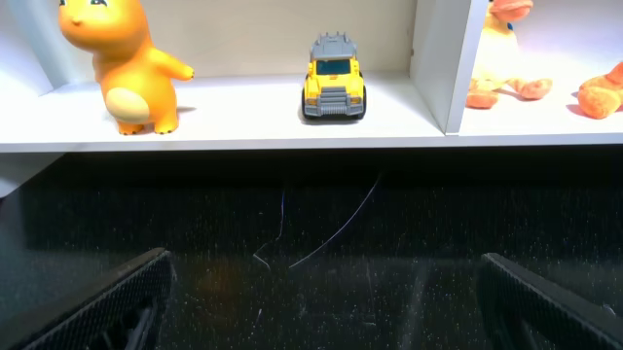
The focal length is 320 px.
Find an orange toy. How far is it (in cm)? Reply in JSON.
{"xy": [600, 95], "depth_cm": 30.1}
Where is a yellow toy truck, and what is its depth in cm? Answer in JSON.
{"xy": [334, 90], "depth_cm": 30.7}
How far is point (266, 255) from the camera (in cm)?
30.4
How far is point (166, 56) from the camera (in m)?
0.311
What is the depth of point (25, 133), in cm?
34.8
